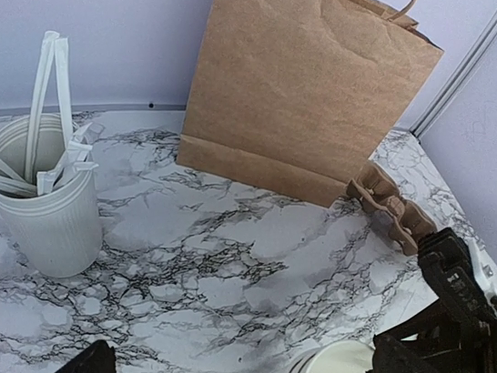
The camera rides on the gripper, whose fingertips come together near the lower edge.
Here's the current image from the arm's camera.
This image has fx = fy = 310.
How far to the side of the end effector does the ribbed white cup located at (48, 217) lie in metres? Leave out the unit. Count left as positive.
+0.161
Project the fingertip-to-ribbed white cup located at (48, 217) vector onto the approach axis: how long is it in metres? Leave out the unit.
0.133
